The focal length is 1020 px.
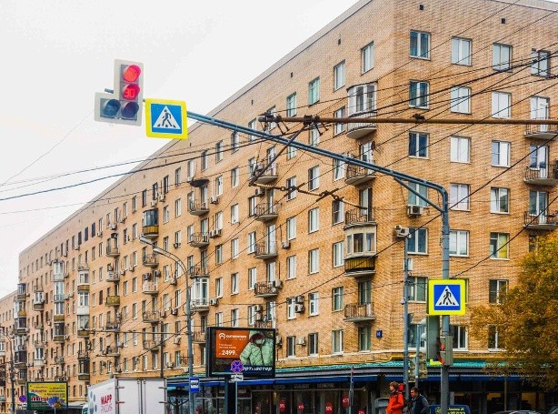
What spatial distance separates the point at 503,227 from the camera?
176ft

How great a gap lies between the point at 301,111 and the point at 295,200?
5.41 m

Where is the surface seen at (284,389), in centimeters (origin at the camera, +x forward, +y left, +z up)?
(6146, -36, -1101)

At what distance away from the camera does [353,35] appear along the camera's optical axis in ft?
180

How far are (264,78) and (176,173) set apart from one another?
1763 cm

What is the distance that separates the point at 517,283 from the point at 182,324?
31.4 meters

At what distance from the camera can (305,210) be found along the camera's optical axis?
59236mm

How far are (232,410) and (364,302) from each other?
10016 millimetres

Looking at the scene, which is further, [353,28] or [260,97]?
[260,97]

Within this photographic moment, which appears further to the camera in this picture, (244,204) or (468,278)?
(244,204)

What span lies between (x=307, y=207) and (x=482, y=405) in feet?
48.7

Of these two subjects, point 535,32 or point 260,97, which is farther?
point 260,97

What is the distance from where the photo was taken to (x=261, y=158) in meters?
63.3

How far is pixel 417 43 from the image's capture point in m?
51.8

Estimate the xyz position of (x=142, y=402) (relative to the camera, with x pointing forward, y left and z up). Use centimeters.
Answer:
(3712, 497, -710)

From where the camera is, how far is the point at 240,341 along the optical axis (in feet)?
161

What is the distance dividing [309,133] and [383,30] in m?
9.65

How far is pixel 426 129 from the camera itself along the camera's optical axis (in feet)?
172

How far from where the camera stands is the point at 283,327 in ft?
202

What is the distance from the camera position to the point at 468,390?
52.4 meters

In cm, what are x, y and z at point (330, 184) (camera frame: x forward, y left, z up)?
(5658, -285, 126)
